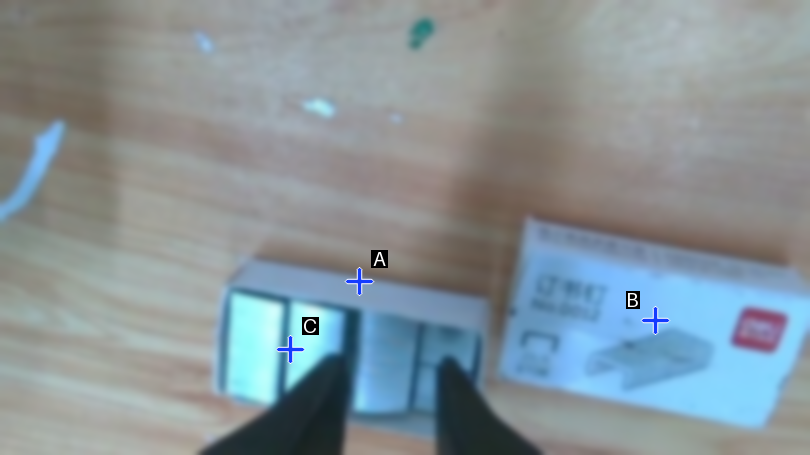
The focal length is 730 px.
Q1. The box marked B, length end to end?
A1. Approx. 5.5 cm.

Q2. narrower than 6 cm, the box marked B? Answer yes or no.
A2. Yes.

